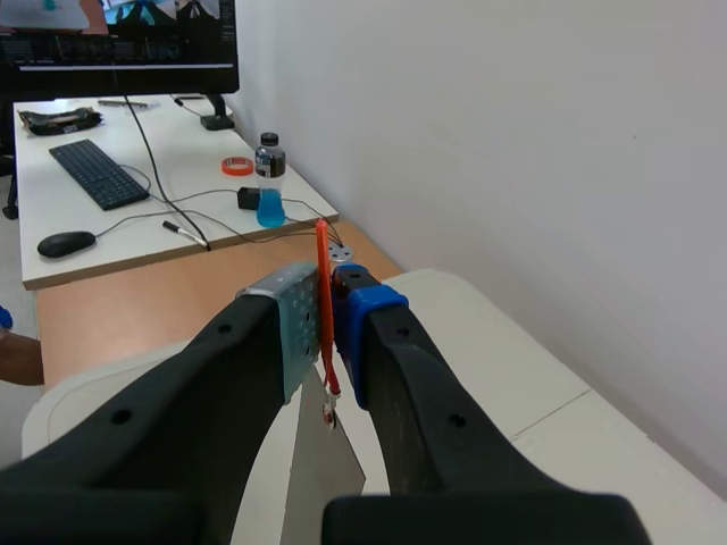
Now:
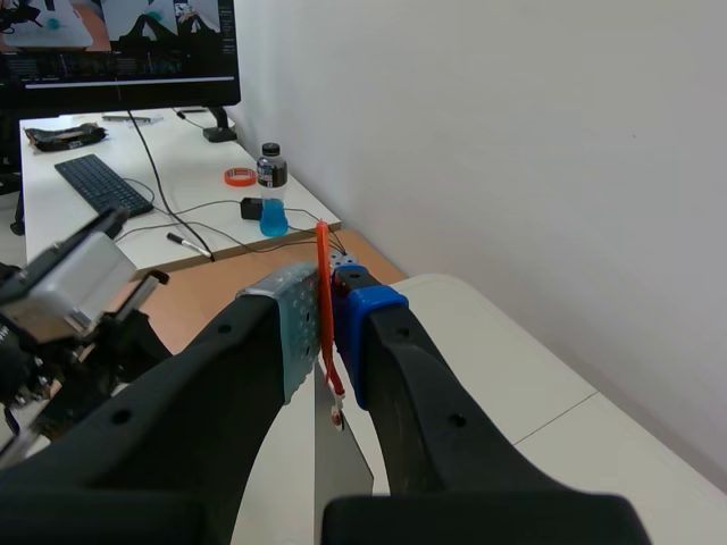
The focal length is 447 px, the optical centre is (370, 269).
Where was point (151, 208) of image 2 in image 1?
[147, 195]
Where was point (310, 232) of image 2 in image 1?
[307, 223]
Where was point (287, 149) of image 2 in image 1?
[286, 139]
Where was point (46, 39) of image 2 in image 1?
[41, 20]
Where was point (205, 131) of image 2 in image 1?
[202, 118]
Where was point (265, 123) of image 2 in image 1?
[263, 112]
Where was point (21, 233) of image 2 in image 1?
[13, 217]
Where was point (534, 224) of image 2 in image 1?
[532, 221]
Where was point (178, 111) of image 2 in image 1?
[176, 98]
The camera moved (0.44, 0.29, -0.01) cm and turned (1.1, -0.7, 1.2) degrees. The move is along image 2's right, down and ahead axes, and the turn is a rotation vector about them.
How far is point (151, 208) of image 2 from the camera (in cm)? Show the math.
In image 1: (147, 195)
Lens distortion: small
Without the rotation = (147, 195) rotated by (-1.1, 0.7, -1.2) degrees = (153, 209)
Disparity in x = 153 - 151 = 2 px, too small to triangulate
Depth ≈ 111.2 cm
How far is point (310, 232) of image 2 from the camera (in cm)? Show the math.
In image 1: (307, 223)
Lens distortion: small
Without the rotation = (307, 223) rotated by (-1.1, 0.7, -1.2) degrees = (312, 233)
Disparity in x = 312 - 310 = 2 px, too small to triangulate
Depth ≈ 110.9 cm
